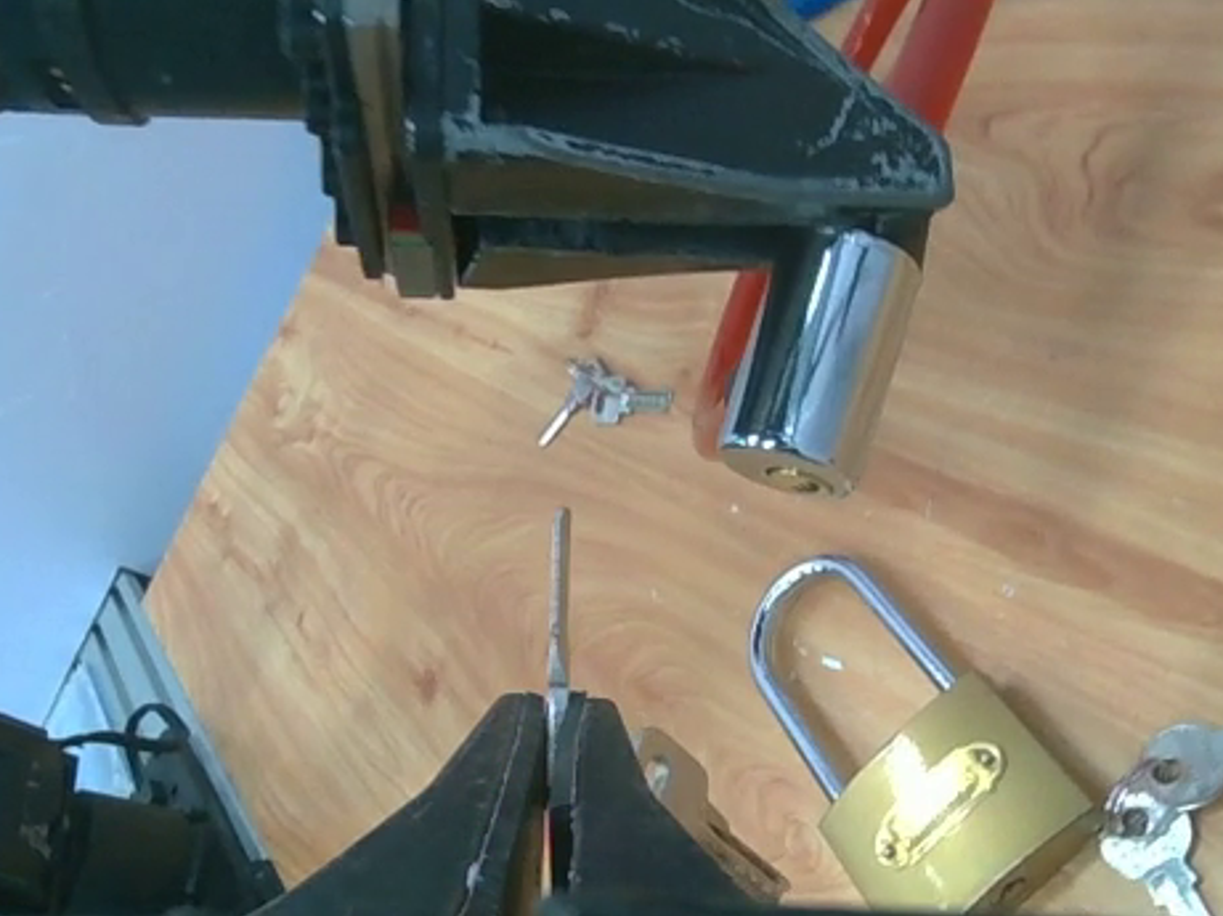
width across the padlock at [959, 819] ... 4.7cm
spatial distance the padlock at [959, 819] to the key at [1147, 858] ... 3.9cm
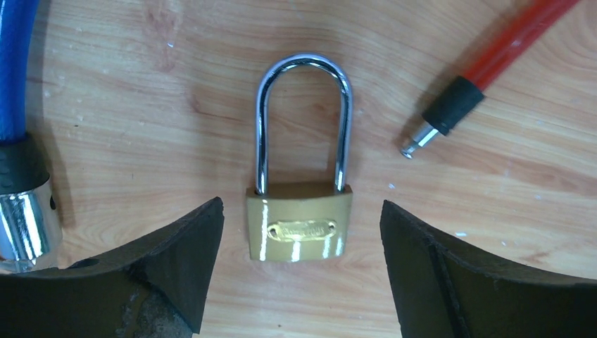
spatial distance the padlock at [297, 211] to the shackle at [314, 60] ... 7.7cm
